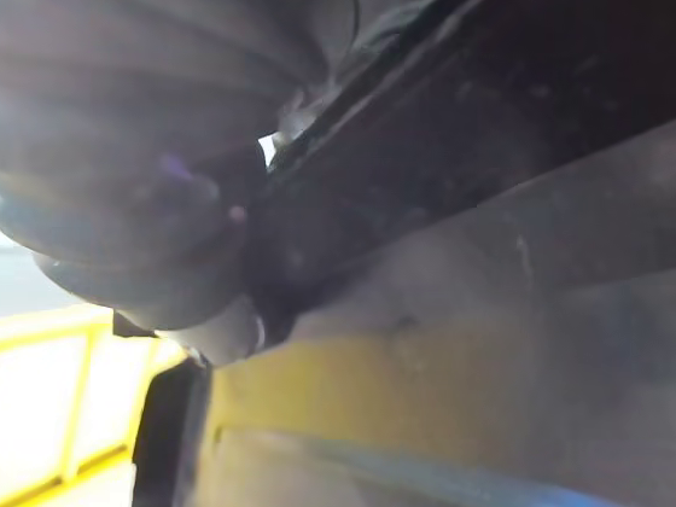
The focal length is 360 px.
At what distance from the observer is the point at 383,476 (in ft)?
0.26

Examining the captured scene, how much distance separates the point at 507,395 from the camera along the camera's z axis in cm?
6.2

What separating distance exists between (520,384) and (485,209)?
31 mm

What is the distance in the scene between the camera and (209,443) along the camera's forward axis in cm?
16.1

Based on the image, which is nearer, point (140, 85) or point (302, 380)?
point (140, 85)

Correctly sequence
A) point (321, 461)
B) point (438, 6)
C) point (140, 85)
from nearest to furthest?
point (140, 85) → point (438, 6) → point (321, 461)

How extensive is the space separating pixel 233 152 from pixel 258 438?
0.10 meters

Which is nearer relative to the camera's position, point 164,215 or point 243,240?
point 164,215

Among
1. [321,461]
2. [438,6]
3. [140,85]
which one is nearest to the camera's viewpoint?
[140,85]

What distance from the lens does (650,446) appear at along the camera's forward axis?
48 mm

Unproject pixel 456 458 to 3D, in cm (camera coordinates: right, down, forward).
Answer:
(2.2, 3.8, 6.7)

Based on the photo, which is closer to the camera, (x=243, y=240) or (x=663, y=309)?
(x=663, y=309)

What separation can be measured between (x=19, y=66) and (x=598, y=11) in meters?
0.08

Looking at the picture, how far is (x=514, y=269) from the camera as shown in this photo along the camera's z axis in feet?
0.21

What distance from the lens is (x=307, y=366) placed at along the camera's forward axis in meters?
0.10

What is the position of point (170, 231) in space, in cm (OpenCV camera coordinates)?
(-3.1, -0.4, 6.7)

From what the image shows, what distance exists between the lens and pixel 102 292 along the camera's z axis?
67 mm

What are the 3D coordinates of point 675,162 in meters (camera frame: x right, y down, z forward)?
(0.043, -0.011, 0.050)

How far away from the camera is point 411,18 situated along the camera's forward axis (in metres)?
0.07

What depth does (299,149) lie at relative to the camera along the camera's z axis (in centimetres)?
9.1

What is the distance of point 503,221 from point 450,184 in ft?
0.04

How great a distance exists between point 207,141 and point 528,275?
57mm
